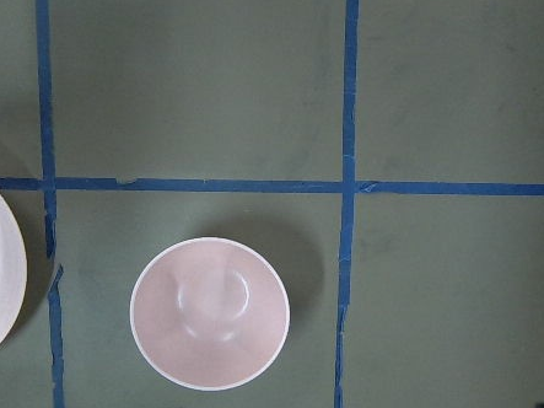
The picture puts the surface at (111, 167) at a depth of 0.478 meters.
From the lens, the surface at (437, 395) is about 0.494 meters away.
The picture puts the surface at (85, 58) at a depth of 0.467 meters.
